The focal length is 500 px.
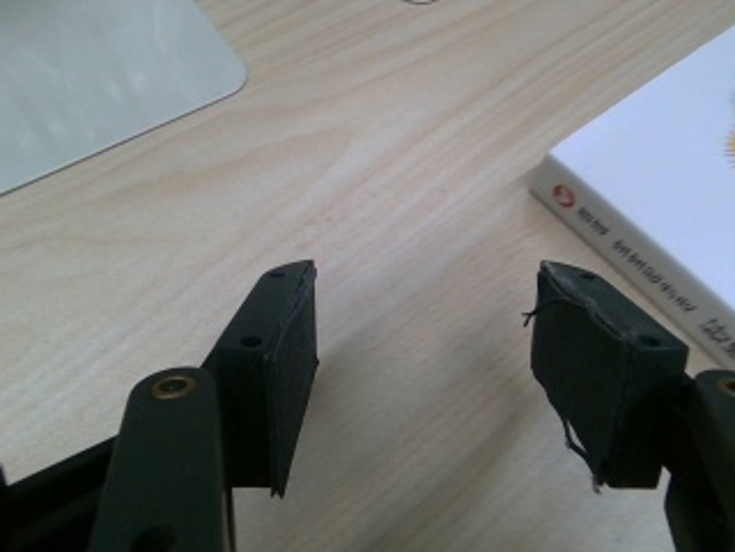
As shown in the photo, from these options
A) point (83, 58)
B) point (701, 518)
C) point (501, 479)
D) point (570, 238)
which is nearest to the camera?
point (701, 518)

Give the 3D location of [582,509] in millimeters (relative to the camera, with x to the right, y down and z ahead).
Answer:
(44, 47, 99)

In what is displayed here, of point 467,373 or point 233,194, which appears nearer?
point 467,373

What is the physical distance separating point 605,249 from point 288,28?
0.12 meters

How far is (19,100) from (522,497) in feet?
0.57

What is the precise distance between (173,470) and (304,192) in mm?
93

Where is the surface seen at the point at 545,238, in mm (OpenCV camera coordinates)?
(47, -10, 129)

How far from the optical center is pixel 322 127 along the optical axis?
0.15 m

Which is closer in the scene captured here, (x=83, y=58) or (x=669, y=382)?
(x=669, y=382)

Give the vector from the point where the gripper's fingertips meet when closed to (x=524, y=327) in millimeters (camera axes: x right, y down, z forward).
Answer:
(23, 6, 5)

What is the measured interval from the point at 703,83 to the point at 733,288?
63 millimetres

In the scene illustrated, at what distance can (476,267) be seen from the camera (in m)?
0.12

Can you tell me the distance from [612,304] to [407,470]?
5.3 centimetres

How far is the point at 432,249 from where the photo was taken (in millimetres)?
127

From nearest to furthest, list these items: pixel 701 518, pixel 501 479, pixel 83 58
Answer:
pixel 701 518 → pixel 501 479 → pixel 83 58

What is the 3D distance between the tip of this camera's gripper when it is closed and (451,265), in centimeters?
1.7

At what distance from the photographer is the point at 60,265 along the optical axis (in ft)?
0.41

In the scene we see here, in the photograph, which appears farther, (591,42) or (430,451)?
(591,42)

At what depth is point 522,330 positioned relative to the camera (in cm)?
11.7

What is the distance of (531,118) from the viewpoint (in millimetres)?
149

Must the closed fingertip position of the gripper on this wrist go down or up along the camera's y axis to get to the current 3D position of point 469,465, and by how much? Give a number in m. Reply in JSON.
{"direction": "down", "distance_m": 0.033}

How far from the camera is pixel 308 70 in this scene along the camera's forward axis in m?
0.16

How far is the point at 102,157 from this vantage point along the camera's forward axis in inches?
5.51

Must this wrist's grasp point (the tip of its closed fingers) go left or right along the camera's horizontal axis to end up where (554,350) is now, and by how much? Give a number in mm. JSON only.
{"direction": "right", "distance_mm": 19}

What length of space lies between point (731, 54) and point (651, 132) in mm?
44

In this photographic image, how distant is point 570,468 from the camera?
103 millimetres

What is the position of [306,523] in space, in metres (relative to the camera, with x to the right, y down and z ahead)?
(-0.012, 0.049, 0.098)
